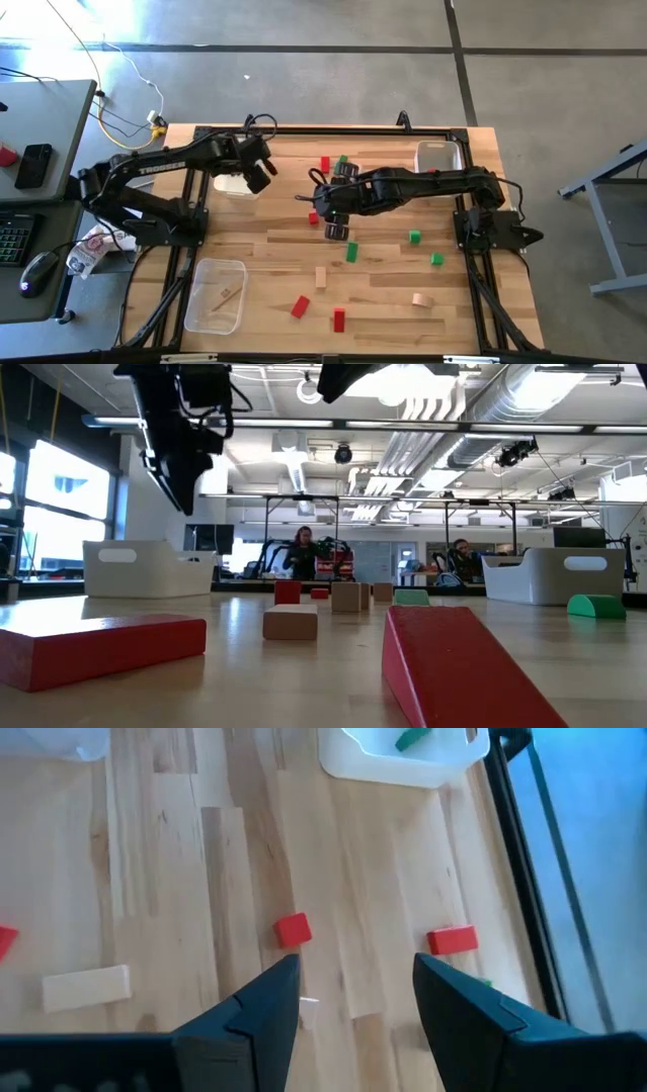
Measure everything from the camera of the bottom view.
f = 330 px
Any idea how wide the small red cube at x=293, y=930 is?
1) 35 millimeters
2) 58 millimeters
1) 35 millimeters
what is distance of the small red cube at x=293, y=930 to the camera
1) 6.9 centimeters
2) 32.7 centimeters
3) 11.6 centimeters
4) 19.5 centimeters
2) 32.7 centimeters
